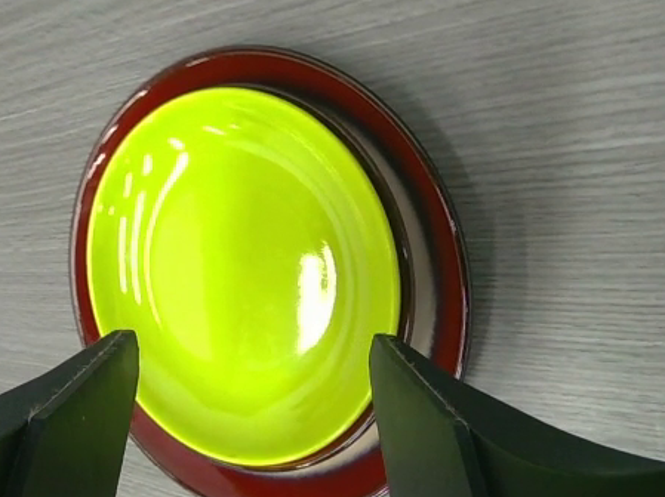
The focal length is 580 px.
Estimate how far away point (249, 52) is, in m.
0.223
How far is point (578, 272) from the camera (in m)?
0.194
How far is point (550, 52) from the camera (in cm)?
18.9
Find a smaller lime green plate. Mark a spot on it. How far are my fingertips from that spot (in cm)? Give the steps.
Where the fingertips would meet: pixel (250, 345), depth: about 14.9 cm
Smaller lime green plate: pixel (240, 243), depth: about 22.7 cm
Ahead = object depth - fingertip depth = 22.7 - 14.9 = 7.8 cm
Right of the fingertips: about -0.5 cm
Down from the fingertips: about -3.1 cm
Total distance = sqrt(ahead^2 + right^2 + down^2) = sqrt(7.8^2 + (-0.5)^2 + (-3.1)^2) = 8.4 cm
